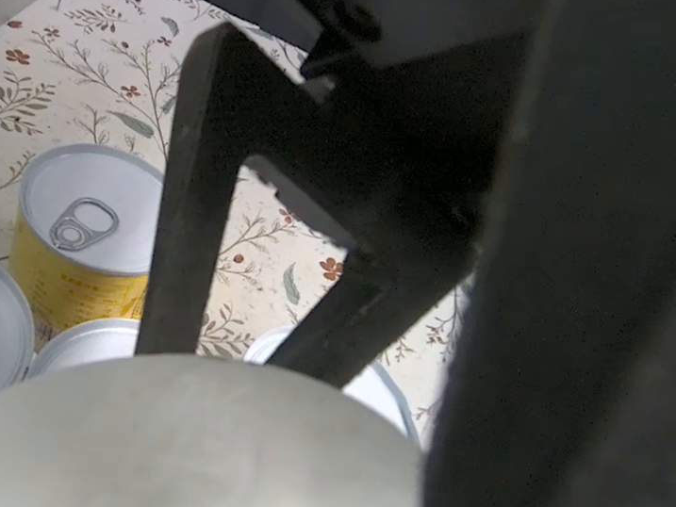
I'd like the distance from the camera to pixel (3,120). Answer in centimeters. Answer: 35.0 cm
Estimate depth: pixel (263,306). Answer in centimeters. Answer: 35.3 cm
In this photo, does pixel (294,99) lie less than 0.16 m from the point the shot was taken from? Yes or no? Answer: yes
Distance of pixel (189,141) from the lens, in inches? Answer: 4.1 in
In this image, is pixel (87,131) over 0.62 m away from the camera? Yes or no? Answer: no
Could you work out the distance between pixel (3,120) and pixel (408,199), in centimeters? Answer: 31.4 cm
